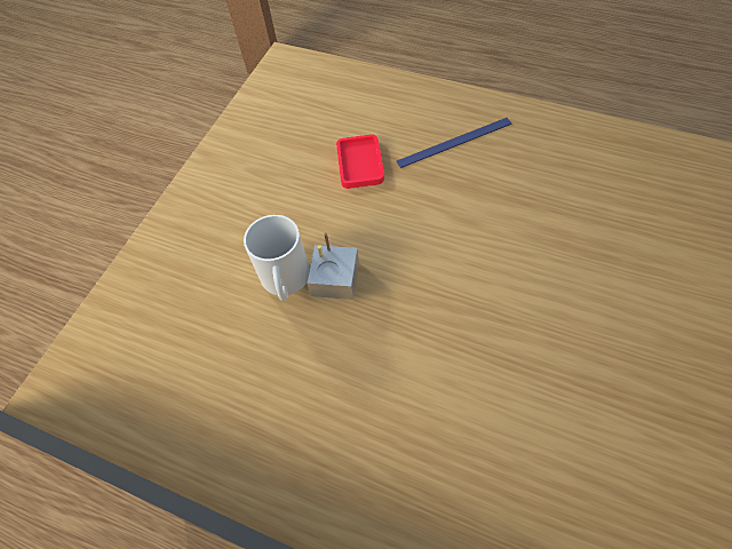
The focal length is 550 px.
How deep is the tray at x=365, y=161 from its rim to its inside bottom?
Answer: approx. 9 millimetres
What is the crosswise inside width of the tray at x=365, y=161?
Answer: approx. 70 millimetres
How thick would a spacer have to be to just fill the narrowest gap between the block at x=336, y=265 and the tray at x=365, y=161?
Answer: approx. 160 millimetres
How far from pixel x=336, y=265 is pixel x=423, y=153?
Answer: approx. 316 millimetres
